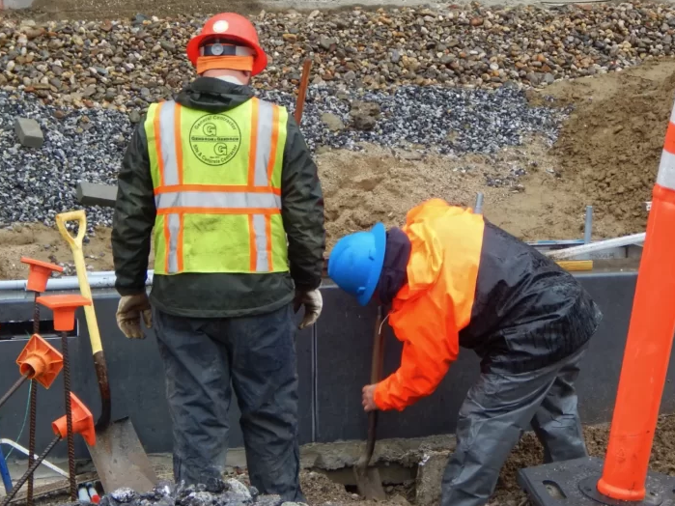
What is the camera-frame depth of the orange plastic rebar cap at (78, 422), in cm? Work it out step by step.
Edge pixels: (71, 392), (93, 445)
Actual size parallel to the image plane ≈ 25.6 cm
Apparent size = sqrt((93 - 71)^2 + (445 - 392)^2) = 57 px
Focal length ≈ 1000 px
Distance from the camera = focal length * actual size / apparent size = 1000 * 25.6 / 57 = 449.1 cm
